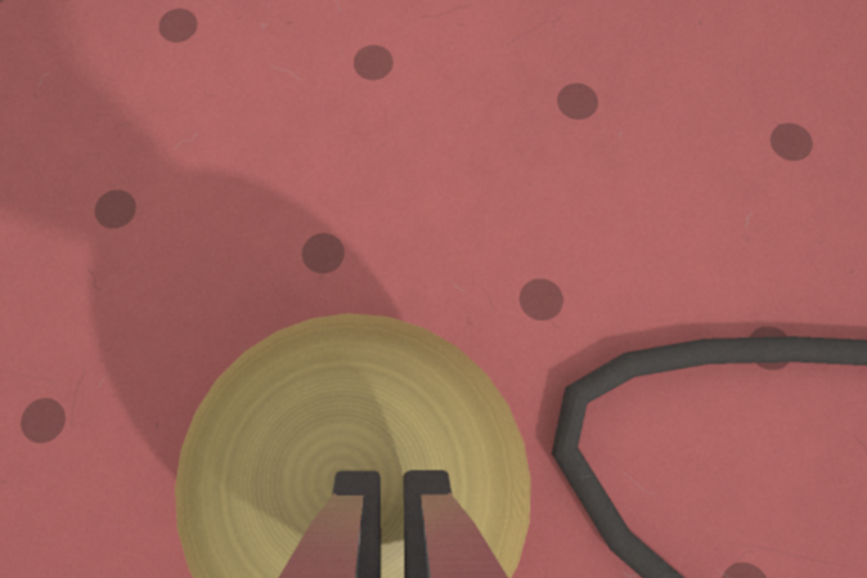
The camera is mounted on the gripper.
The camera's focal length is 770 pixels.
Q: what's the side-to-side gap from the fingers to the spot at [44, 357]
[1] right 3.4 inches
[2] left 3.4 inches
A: 2
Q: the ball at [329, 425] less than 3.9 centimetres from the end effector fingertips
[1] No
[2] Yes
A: 2
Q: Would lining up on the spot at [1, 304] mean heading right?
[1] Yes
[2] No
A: 2
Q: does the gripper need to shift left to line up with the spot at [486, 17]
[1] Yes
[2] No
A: 2
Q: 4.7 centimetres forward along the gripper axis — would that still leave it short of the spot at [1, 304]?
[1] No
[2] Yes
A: 2
